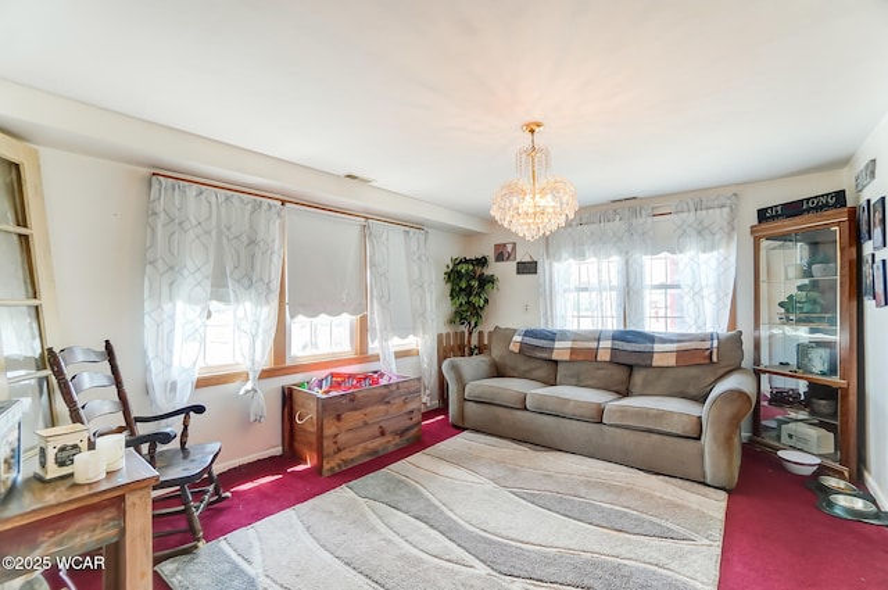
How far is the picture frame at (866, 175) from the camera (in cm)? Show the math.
Edge pixels: (875, 158), (856, 191)
Physical span ≈ 24.8 cm
Apparent span = √((875 − 856)² + (191 − 158)²) = 38 px
Focal length ≈ 400 px
Depth = focal length × physical span ÷ apparent span = 400 × 24.8 ÷ 38 = 261.1 cm
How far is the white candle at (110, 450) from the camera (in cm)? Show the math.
Edge pixels: (111, 434), (111, 472)
Physical span ≈ 12.8 cm
Apparent span = 472 − 434 = 38 px
Depth = focal length × physical span ÷ apparent span = 400 × 12.8 ÷ 38 = 134.7 cm
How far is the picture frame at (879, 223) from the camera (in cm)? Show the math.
Edge pixels: (877, 198), (880, 249)
Physical span ≈ 29.9 cm
Apparent span = √((880 − 877)² + (249 − 198)²) = 51 px
Depth = focal length × physical span ÷ apparent span = 400 × 29.9 ÷ 51 = 234.5 cm
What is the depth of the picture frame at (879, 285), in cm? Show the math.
Edge pixels: (880, 258), (880, 307)
Physical span ≈ 28.8 cm
Apparent span = 307 − 258 = 49 px
Depth = focal length × physical span ÷ apparent span = 400 × 28.8 ÷ 49 = 235.1 cm
